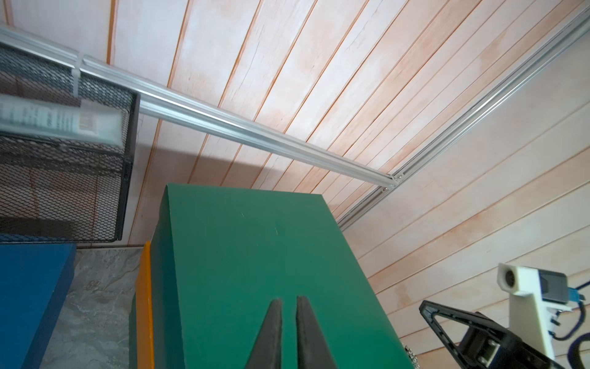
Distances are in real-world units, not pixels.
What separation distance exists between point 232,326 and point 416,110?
58.8 centimetres

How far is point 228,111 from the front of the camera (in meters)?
0.351

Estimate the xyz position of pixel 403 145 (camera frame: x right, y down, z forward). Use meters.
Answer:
(0.340, -0.120, 0.619)

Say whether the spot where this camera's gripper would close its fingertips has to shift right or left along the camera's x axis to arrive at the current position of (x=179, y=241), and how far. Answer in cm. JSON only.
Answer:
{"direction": "left", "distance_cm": 10.2}

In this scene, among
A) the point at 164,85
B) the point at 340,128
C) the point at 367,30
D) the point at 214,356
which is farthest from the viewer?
the point at 340,128

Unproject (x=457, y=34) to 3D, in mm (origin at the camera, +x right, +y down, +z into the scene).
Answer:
(331, -285, 407)

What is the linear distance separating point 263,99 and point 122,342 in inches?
19.10

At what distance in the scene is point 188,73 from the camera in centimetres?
28.9

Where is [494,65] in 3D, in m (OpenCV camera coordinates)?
(0.494, -0.279, 0.498)

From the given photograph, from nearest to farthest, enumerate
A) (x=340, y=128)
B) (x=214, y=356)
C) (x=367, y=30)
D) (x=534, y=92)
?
(x=214, y=356) < (x=367, y=30) < (x=340, y=128) < (x=534, y=92)

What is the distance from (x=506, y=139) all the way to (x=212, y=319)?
0.770 m

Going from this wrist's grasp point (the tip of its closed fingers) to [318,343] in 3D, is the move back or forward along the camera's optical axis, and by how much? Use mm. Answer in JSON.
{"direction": "back", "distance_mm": 29}

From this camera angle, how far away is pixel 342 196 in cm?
71.7

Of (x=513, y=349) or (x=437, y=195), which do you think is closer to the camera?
(x=513, y=349)

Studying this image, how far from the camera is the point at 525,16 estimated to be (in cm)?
42.7

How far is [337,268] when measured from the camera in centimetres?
27.4

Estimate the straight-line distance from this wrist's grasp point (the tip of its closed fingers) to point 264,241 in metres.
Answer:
0.147

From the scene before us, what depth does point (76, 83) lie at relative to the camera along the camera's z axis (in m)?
0.205

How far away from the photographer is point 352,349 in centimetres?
21.4

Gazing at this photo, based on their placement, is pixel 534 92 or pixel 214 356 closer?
pixel 214 356

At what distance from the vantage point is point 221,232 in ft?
0.719

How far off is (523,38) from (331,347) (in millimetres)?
725

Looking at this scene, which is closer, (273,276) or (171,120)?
(273,276)

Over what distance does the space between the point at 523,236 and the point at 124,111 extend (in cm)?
83.1

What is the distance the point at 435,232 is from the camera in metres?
0.642

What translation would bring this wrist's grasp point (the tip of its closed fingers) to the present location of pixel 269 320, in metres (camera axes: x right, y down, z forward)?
(-0.008, -0.004, -0.018)

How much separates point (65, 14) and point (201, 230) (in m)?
0.244
